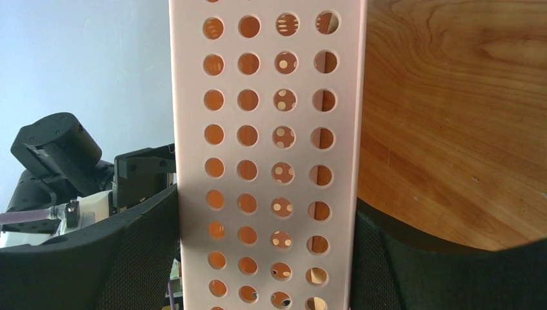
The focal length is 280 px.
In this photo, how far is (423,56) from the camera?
194 mm

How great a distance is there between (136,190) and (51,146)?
10.5 centimetres

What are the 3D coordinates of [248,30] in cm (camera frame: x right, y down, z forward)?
(-0.7, -4.0, 9.0)

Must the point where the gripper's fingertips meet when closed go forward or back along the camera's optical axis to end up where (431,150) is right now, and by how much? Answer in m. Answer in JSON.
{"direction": "forward", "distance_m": 0.042}

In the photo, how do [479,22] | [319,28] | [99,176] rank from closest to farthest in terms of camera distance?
[319,28] < [479,22] < [99,176]

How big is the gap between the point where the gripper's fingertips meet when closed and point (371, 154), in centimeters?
13.5

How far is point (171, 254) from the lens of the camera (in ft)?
0.374

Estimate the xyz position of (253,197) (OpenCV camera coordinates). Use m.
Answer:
(-0.006, 0.016, 0.098)

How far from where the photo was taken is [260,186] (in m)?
0.096

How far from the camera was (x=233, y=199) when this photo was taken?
0.322 ft

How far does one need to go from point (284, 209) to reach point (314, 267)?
0.078 ft

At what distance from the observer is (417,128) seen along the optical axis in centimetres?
20.1

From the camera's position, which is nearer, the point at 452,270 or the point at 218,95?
the point at 452,270

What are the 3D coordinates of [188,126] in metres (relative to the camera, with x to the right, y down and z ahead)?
(-0.029, -0.009, 0.097)

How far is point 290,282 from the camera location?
99mm

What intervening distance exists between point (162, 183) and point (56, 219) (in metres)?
0.104

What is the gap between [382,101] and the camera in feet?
0.756

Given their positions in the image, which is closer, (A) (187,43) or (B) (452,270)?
(B) (452,270)

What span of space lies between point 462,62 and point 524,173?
73 millimetres

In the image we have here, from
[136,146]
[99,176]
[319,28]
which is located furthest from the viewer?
[136,146]

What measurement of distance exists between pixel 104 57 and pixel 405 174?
661mm

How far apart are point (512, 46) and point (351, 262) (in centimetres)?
14.5

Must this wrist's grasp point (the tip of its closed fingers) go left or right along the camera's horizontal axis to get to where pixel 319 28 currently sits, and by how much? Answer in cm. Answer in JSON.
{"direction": "right", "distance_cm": 2.1}

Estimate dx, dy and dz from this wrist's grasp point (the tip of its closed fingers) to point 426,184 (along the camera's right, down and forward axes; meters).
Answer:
(0.116, 0.002, 0.047)

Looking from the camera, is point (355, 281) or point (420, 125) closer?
point (355, 281)

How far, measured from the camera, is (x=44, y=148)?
11.78 inches

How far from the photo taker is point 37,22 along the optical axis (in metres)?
0.545
